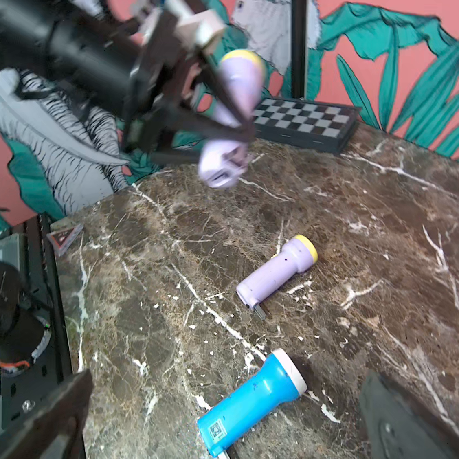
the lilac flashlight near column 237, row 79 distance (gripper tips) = 23 cm
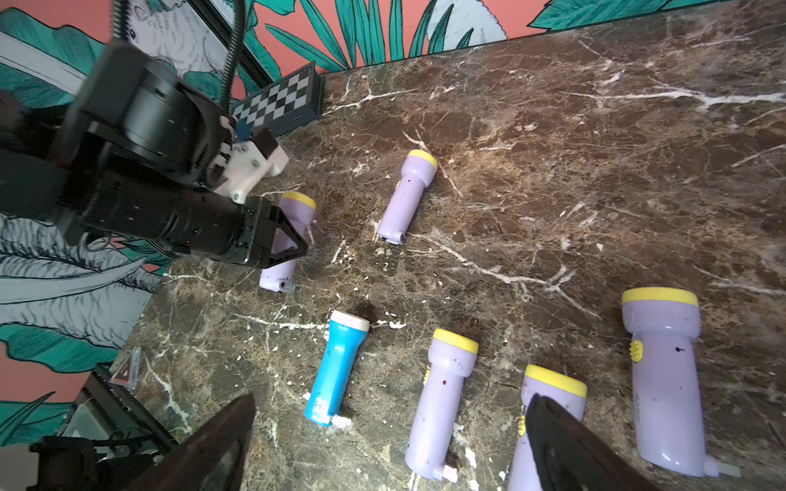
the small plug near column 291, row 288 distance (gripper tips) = 33 cm
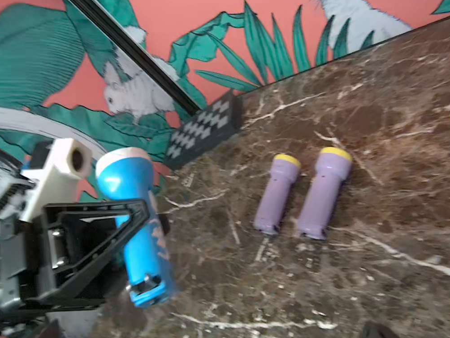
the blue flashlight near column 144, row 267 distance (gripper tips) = 12 cm
